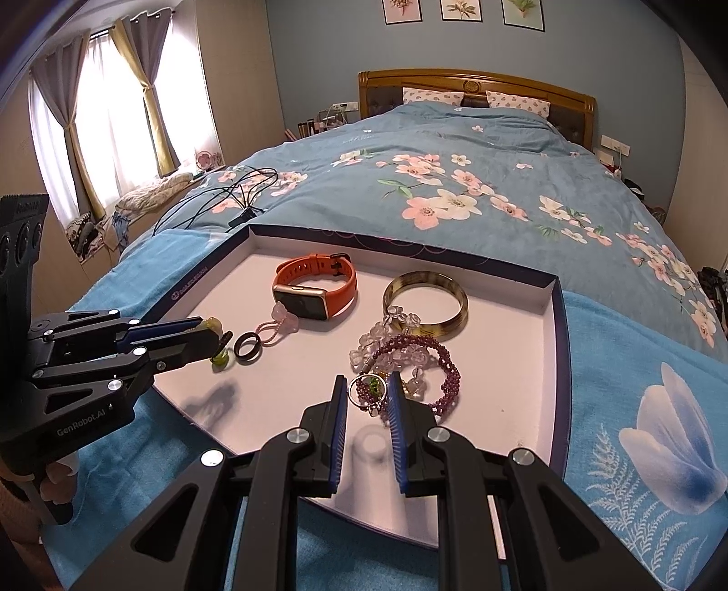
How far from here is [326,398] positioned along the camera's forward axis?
0.159m

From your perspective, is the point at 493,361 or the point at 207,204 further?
the point at 207,204

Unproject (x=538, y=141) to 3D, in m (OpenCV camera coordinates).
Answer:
(0.921, -0.925, 1.059)

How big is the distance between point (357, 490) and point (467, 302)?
0.497 ft

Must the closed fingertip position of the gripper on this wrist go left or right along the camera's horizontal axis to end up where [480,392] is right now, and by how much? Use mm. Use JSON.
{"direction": "right", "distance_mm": 67}

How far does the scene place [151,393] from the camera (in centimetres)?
16.7

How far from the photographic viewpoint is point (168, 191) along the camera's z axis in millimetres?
1576

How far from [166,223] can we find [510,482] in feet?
3.284

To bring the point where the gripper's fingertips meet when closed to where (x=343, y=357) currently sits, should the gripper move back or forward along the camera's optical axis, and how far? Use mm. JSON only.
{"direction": "forward", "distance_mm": 51}

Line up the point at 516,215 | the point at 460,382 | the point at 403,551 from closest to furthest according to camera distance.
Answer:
the point at 403,551 < the point at 460,382 < the point at 516,215

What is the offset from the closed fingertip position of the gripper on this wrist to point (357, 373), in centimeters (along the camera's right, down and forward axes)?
(-0.6, 0.0, 4.0)

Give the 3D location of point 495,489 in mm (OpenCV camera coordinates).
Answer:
(38, 50, 63)

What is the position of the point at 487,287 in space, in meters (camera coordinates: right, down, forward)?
(0.094, -0.021, 0.201)

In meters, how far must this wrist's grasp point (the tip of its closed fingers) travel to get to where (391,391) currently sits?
0.022

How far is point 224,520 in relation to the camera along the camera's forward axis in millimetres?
53

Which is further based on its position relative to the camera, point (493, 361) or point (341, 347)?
point (341, 347)

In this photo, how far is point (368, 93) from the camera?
5.638 ft

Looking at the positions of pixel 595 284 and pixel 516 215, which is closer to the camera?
pixel 595 284

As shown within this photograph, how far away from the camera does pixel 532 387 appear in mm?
147

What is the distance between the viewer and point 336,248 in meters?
0.243

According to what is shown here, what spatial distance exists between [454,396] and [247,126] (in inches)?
108.57

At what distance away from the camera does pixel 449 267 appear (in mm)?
208

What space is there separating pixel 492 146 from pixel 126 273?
129.5cm

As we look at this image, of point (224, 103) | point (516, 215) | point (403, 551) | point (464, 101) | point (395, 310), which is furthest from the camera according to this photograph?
point (224, 103)

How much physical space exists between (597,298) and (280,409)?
0.405 meters

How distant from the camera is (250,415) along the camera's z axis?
15.4 centimetres

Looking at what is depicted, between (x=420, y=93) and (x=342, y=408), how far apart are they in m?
2.128
